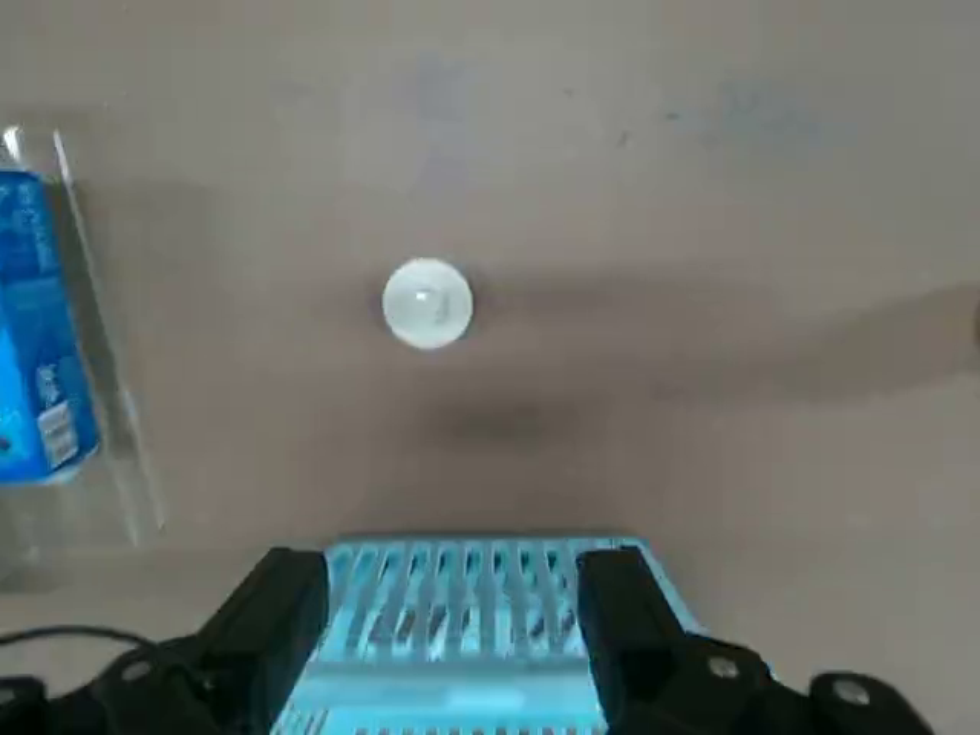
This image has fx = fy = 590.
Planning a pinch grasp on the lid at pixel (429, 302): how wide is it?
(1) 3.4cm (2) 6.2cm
2

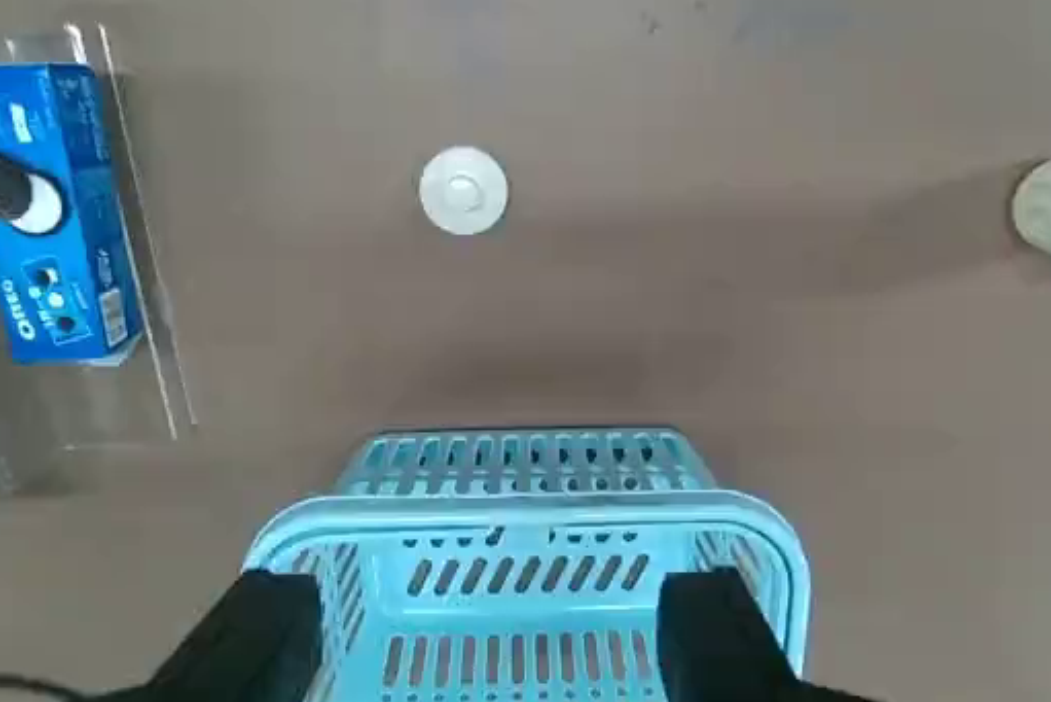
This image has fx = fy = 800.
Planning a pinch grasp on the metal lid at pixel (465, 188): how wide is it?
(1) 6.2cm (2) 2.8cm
1

